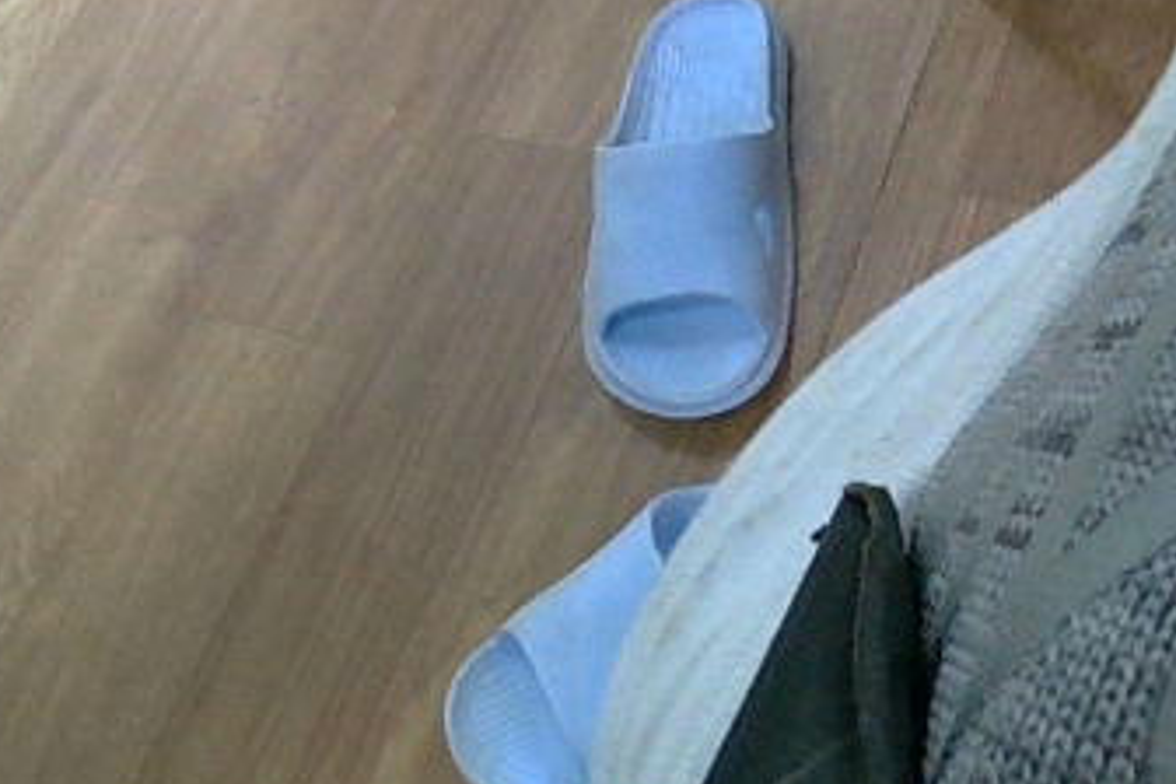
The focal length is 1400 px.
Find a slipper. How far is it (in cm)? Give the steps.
Position in the image: (691, 267)
Opposite edges: (596, 204), (792, 204)
Size in pixels = 792 - 596 = 196 px
Actual size: about 9.5 cm
Depth = focal length * actual size / size in pixels = 1400 * 9.5 / 196 = 67.9 cm
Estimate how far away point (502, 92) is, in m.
0.786
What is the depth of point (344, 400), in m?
0.698
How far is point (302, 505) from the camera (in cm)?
67.1
